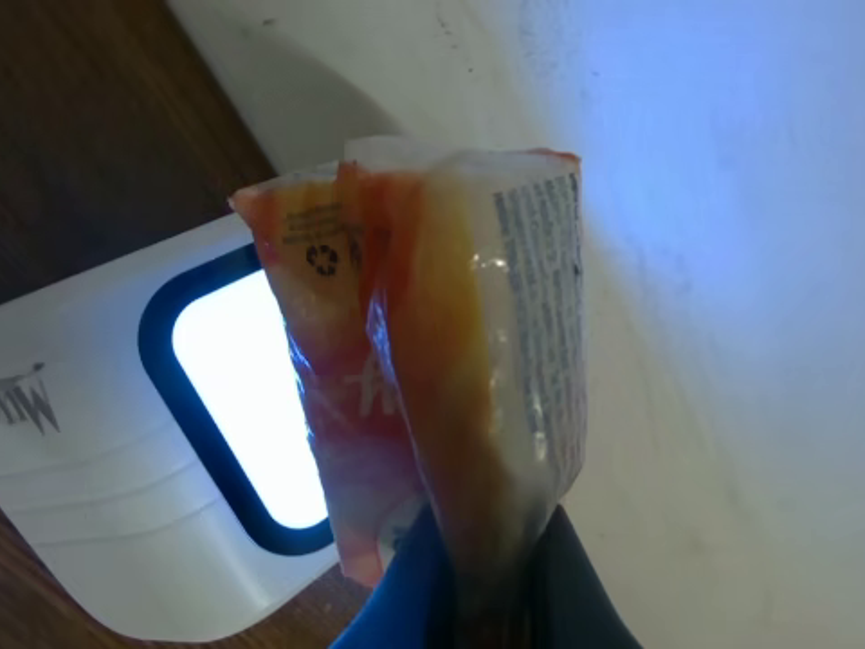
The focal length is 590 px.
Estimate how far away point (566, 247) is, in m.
0.085
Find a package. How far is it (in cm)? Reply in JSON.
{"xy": [455, 222], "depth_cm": 6.9}
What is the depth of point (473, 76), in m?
0.174
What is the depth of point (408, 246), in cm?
7.0
